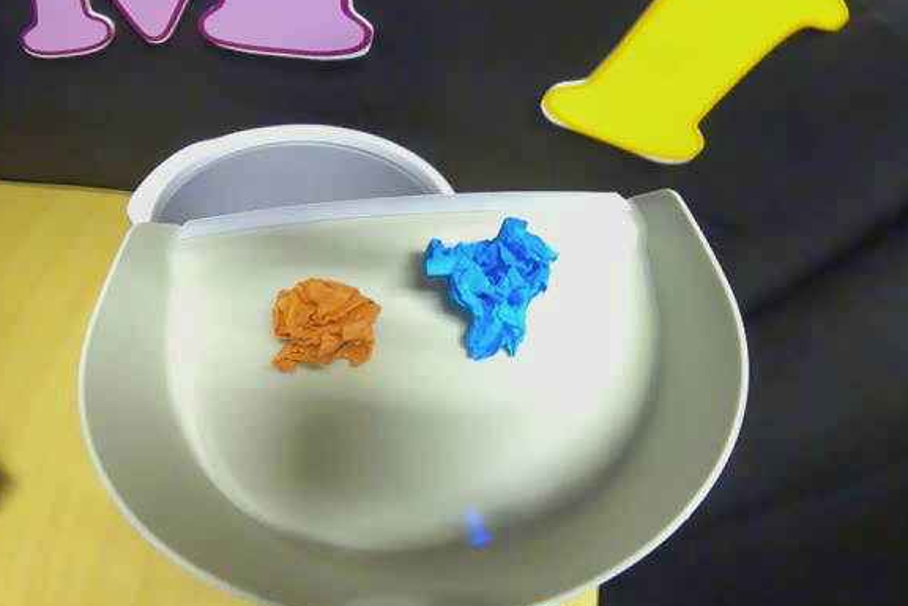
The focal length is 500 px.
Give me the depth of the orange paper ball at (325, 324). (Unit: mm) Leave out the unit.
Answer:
175
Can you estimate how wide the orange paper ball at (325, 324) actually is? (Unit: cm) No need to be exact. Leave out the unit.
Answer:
4
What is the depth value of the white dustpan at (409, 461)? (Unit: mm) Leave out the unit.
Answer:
163
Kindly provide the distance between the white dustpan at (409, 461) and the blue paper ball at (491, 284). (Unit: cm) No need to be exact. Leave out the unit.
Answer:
7
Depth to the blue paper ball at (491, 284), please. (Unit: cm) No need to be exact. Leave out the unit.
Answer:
17
